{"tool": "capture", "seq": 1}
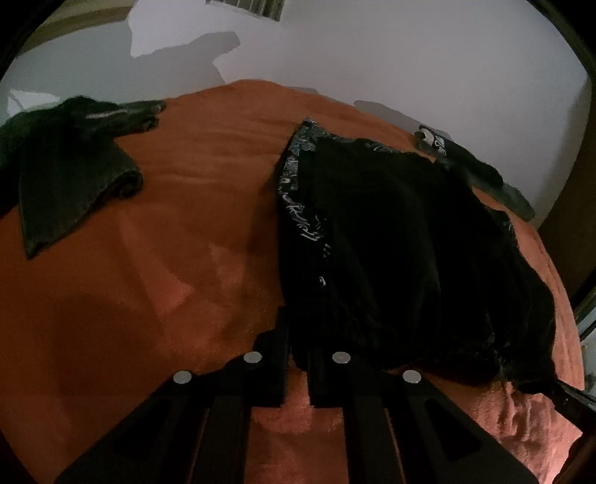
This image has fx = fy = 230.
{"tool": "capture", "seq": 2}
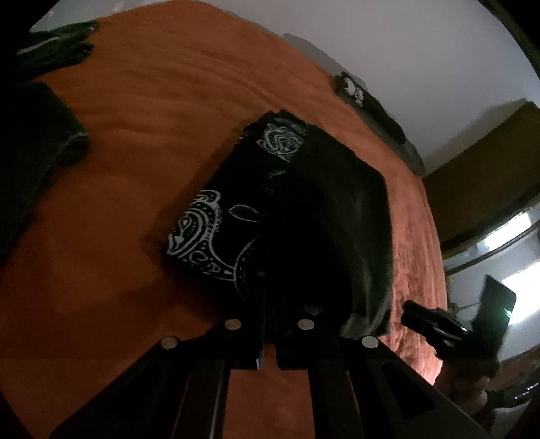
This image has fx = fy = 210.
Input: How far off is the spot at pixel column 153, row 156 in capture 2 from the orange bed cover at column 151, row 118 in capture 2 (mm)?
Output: 55 mm
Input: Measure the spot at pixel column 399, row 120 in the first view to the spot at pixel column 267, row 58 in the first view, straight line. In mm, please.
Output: 794 mm
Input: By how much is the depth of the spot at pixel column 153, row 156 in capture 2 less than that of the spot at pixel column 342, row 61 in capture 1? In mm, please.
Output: 685 mm
